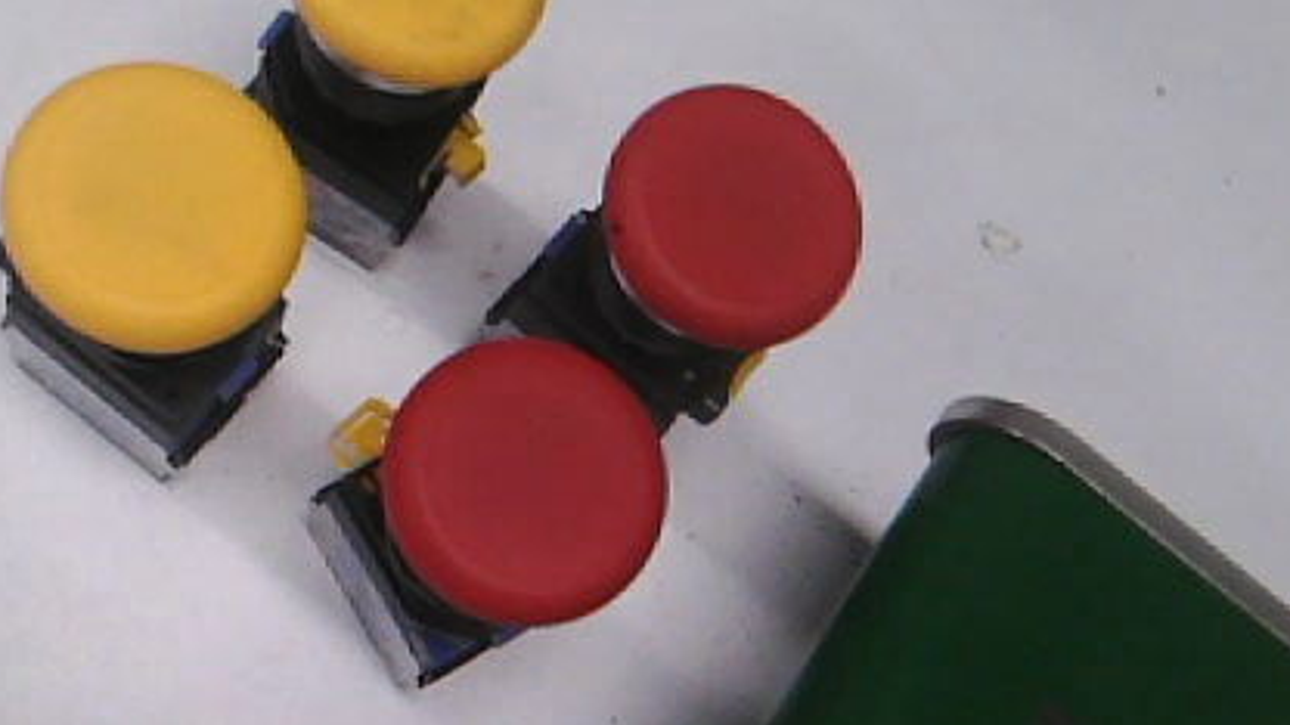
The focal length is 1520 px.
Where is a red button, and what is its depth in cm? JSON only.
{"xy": [522, 466], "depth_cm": 19.6}
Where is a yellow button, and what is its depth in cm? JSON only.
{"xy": [150, 181], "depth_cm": 19.4}
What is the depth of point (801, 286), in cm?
21.2
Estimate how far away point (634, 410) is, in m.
0.202
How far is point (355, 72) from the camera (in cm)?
21.7
